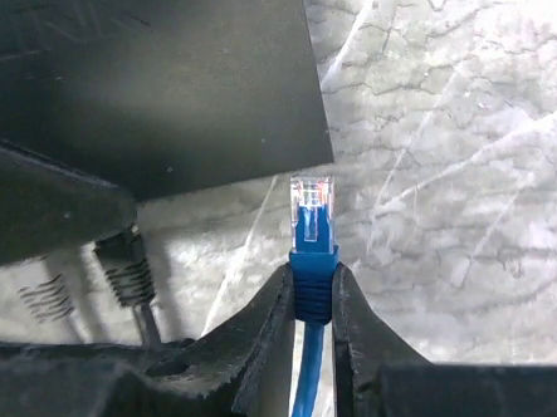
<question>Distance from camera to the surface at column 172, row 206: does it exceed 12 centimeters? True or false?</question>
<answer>True.</answer>
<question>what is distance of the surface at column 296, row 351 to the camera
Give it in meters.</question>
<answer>0.179 meters.</answer>
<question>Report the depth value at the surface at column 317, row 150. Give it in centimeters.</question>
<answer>13.6 centimeters.</answer>
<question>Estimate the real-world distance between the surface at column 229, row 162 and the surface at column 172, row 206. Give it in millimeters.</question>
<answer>40 millimeters.</answer>
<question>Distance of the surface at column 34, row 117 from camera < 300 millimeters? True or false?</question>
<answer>True.</answer>
